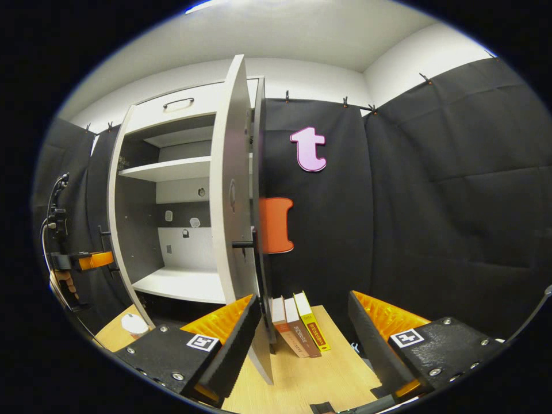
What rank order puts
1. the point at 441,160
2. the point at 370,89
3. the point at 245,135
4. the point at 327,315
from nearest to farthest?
the point at 245,135 < the point at 441,160 < the point at 327,315 < the point at 370,89

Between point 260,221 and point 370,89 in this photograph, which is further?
point 370,89

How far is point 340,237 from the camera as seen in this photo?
0.379 m

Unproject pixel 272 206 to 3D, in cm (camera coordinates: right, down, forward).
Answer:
(-0.8, -0.2, 36.4)

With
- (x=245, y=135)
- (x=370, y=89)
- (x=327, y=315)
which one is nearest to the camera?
(x=245, y=135)

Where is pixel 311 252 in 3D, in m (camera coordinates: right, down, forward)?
(0.075, 0.109, 0.375)

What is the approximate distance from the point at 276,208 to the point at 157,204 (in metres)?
0.238

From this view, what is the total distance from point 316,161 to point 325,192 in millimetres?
79

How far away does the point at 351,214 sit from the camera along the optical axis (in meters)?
0.382

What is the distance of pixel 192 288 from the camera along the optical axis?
0.217 metres

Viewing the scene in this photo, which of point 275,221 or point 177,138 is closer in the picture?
point 177,138

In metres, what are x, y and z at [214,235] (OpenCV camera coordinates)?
(-0.029, 0.015, 0.081)

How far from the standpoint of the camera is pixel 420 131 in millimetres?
252

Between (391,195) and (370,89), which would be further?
(370,89)

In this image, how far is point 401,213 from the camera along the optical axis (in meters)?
0.322

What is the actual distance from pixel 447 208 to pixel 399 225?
129 millimetres

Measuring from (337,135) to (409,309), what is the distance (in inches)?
19.00

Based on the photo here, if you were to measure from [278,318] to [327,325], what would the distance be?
15.9 cm

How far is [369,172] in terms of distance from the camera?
389 mm

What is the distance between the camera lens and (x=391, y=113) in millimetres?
322

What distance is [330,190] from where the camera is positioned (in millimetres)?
382

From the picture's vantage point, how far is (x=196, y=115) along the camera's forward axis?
0.605 ft

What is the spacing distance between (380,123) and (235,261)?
48.5 cm
